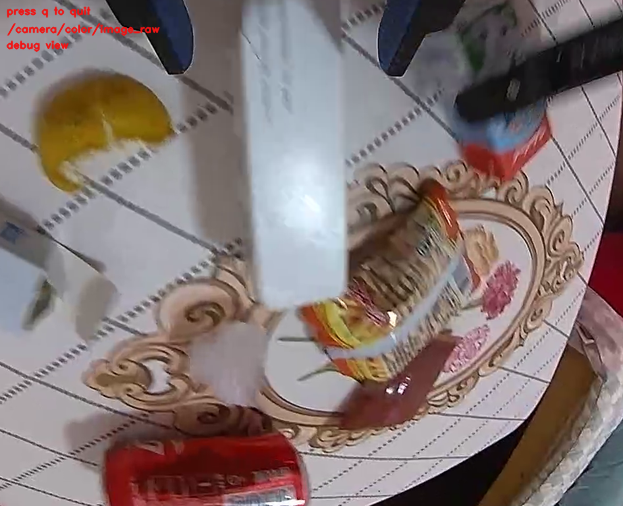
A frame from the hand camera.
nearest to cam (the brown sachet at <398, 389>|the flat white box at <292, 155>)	flat white box
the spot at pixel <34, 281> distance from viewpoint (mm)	124
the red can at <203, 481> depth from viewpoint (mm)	182
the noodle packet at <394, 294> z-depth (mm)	198
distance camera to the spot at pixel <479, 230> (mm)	251
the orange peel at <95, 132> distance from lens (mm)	120
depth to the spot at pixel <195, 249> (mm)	180
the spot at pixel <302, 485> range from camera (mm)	198
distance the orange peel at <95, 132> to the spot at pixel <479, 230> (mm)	228
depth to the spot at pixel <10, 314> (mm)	124
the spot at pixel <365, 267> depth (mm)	205
